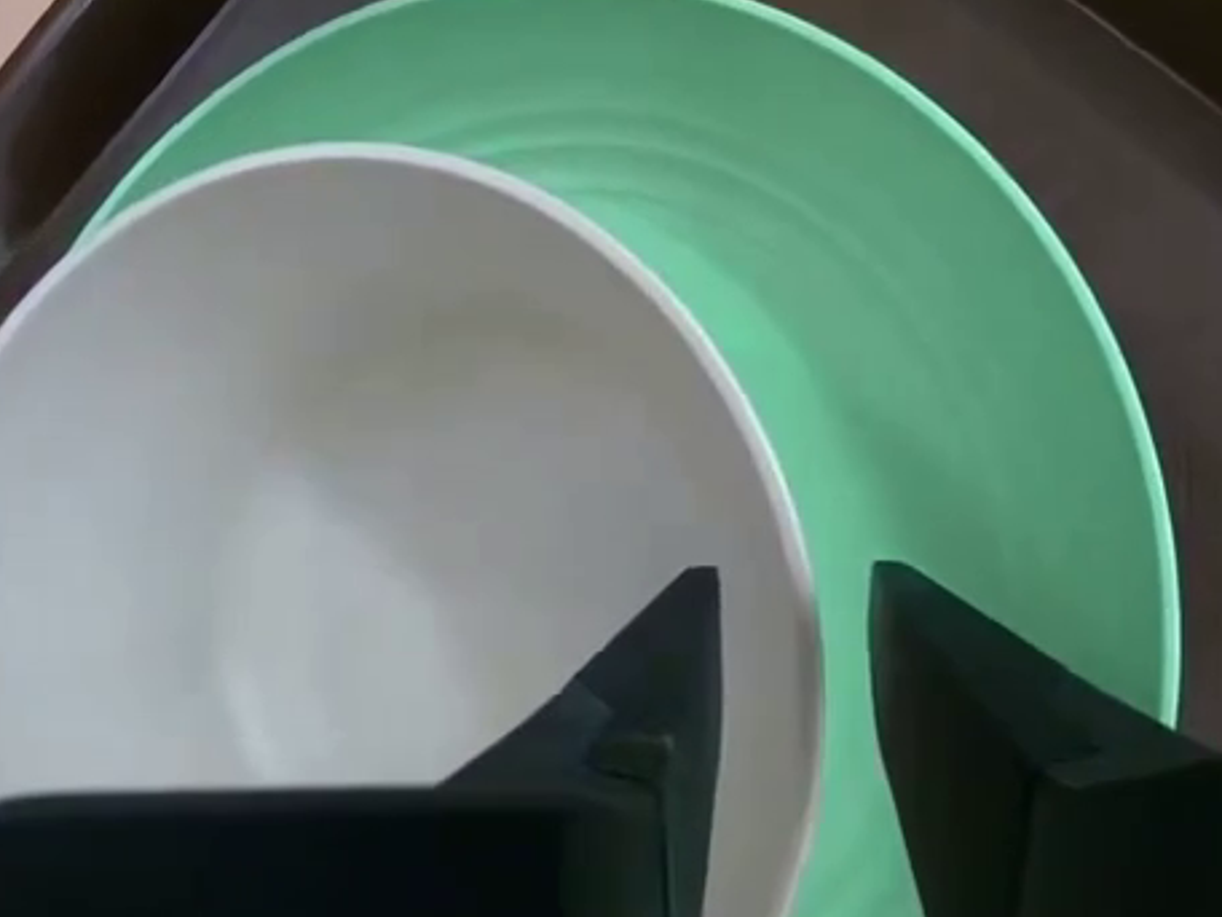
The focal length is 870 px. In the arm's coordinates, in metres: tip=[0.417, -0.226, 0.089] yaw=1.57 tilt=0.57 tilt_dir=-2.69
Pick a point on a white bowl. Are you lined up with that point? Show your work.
White bowl: pixel (344, 502)
Where the gripper would land: (804, 596)
Offset right in the picture ≈ -0.111 m
Offset up in the picture ≈ 0.020 m
Picture right, in the arm's axes = (cos(yaw), sin(yaw)) = (cos(1.57), sin(1.57)) = (0.001, 1.000)
Picture up, in the arm's axes = (-sin(yaw), cos(yaw)) = (-1.000, 0.001)
Move = offset right * picture right + offset up * picture up = -0.111 * (0.001, 1.000) + 0.020 * (-1.000, 0.001) = (-0.020, -0.111) m
Goal = tip + move = (0.417, -0.226) + (-0.020, -0.111) = (0.397, -0.337) m
Distance to move = sqrt((-0.020)^2 + (-0.111)^2) = 0.113 m
Lined up (within 0.02 m)? 0.113 >= 0.02, so no
